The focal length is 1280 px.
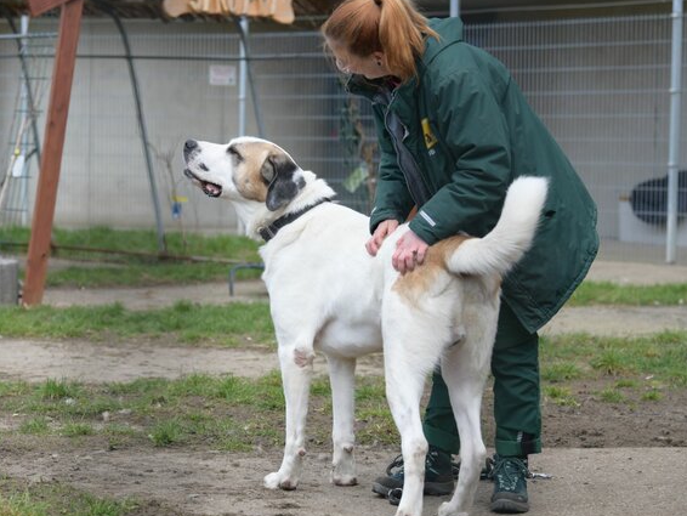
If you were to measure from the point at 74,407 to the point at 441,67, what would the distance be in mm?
2720

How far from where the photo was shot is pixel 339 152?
45.6 feet

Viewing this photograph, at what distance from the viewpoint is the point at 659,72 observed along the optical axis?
44.8ft

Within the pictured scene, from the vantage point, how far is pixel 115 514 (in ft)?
13.0

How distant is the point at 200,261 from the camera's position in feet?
38.2

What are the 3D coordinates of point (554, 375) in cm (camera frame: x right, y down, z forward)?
(108, 60, 662)

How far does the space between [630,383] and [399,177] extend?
259cm

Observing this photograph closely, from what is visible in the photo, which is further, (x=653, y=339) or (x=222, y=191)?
(x=653, y=339)

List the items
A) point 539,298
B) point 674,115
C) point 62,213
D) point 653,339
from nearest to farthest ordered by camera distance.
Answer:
point 539,298, point 653,339, point 674,115, point 62,213

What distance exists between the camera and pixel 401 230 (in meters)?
4.07

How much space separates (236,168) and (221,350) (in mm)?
2990

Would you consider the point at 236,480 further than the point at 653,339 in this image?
No

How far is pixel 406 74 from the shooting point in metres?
3.87

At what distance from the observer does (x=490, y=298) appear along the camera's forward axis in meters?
3.94

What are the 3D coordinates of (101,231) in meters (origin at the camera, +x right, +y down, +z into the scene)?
(-2.72, -0.30, 14.32)

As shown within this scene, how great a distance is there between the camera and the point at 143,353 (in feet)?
24.2

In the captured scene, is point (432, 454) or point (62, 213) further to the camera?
point (62, 213)

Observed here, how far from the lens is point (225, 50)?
14793 millimetres

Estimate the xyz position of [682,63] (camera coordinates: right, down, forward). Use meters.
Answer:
(3.36, -1.92, 12.82)

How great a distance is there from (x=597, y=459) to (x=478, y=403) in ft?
3.49

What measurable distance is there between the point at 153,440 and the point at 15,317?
338cm

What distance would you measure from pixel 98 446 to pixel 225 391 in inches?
43.0

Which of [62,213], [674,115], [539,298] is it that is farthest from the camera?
[62,213]
